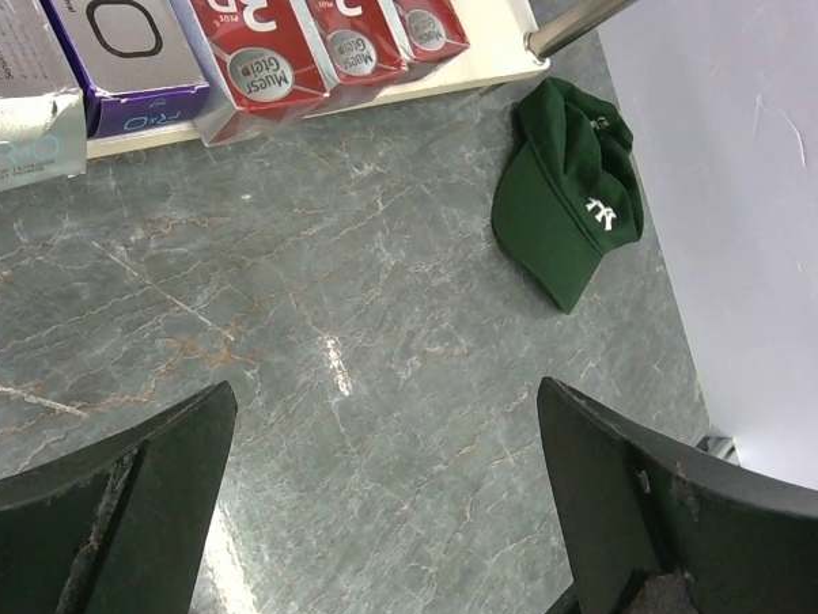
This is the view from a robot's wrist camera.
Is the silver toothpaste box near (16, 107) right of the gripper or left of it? left
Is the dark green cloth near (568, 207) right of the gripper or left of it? right
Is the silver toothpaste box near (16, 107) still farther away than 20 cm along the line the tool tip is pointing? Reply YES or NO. NO
